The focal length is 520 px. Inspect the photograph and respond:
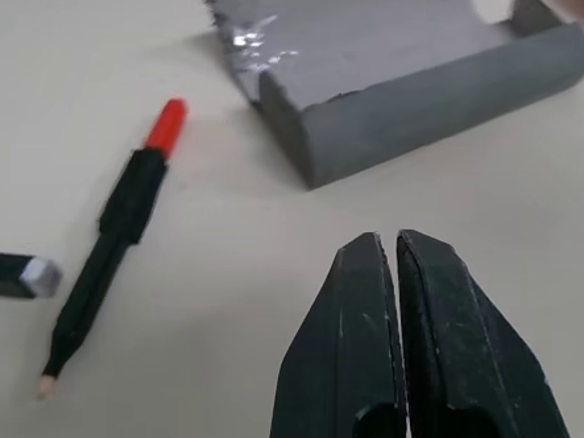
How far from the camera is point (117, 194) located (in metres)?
0.203

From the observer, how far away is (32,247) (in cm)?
19.9

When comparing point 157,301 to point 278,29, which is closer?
point 157,301

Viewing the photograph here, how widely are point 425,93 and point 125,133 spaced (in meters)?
0.133

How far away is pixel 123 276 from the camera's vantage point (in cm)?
18.9

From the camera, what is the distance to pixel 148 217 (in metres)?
0.206

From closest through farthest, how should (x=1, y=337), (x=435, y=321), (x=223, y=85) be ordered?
1. (x=435, y=321)
2. (x=1, y=337)
3. (x=223, y=85)

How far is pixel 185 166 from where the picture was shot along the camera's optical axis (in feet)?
0.732

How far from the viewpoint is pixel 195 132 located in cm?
23.7

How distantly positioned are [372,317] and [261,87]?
175mm

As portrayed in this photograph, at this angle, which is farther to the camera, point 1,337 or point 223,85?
point 223,85

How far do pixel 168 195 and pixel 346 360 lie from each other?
16.0 cm

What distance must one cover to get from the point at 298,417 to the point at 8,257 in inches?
6.09

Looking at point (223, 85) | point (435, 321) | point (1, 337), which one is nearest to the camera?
point (435, 321)

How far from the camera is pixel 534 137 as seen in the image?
0.739ft

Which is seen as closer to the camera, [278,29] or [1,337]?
[1,337]

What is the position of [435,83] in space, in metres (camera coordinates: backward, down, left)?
(-0.206, -0.055, -0.059)

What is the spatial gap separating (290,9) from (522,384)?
0.785 ft

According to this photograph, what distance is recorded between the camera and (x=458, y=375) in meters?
0.061

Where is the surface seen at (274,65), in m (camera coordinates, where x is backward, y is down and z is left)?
(-0.264, -0.078, 0.009)

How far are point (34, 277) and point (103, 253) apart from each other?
0.073 feet

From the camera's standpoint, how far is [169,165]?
224mm

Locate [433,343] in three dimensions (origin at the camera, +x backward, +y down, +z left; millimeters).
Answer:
(-66, 16, -18)
